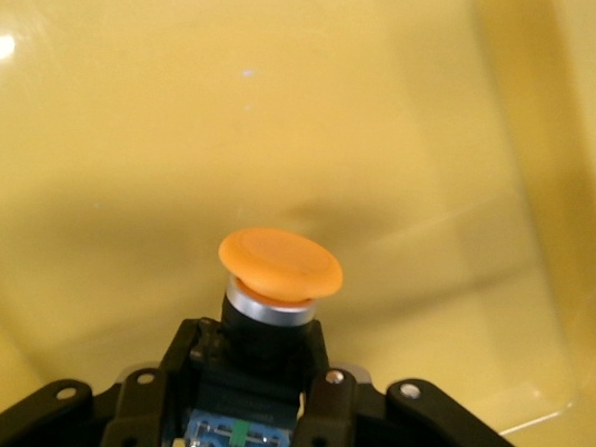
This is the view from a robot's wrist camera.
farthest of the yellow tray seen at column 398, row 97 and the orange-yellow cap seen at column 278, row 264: The yellow tray
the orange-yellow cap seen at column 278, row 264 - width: 3.8 cm
